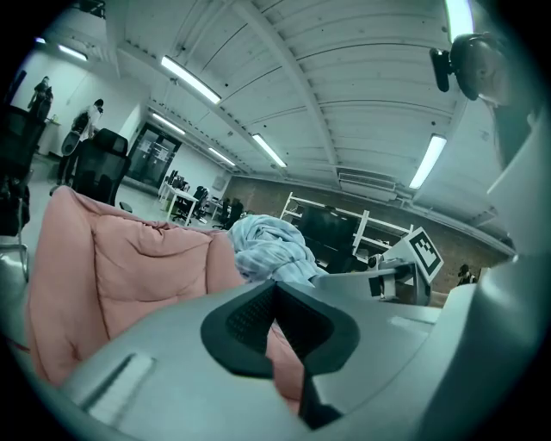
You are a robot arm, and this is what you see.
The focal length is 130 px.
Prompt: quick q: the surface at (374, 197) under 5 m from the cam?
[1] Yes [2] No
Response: 1

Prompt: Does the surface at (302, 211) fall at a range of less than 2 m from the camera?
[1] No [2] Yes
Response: 1

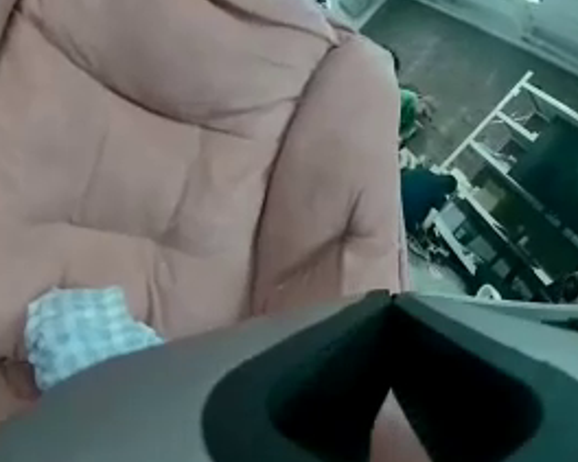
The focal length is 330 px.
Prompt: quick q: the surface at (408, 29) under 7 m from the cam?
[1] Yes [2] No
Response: 1

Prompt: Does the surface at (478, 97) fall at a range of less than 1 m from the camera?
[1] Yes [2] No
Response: 2

